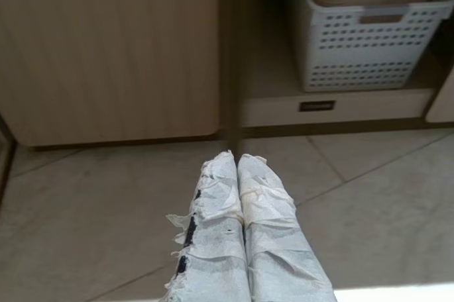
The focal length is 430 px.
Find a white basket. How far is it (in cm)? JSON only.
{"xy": [356, 55], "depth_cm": 83.9}
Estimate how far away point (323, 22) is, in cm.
76.8
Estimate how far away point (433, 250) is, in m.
0.791
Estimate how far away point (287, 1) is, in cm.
93.4
